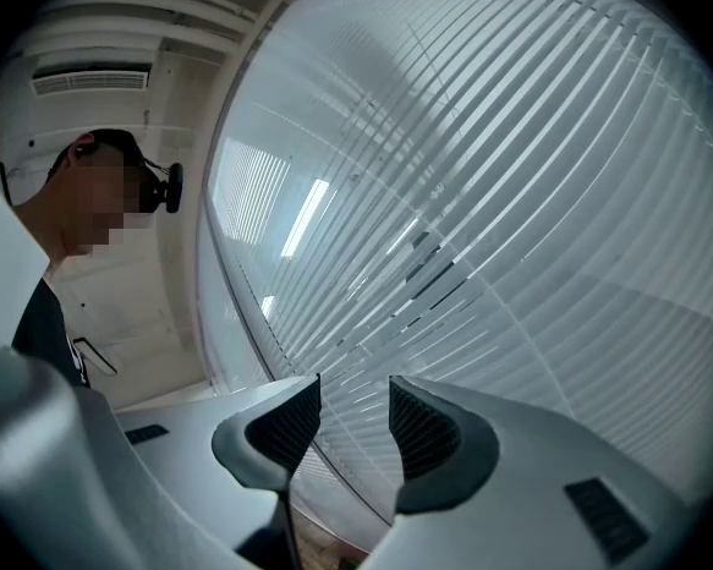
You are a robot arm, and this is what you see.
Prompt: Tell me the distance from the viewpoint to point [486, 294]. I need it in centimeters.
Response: ~15.9 centimeters

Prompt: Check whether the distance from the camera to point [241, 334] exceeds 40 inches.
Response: no

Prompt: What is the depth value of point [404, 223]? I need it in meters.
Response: ~0.198 meters

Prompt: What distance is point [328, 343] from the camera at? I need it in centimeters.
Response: ~30.5 centimeters

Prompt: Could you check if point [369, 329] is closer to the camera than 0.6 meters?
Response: yes

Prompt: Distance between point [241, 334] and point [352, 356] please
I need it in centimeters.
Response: ~47.9 centimeters

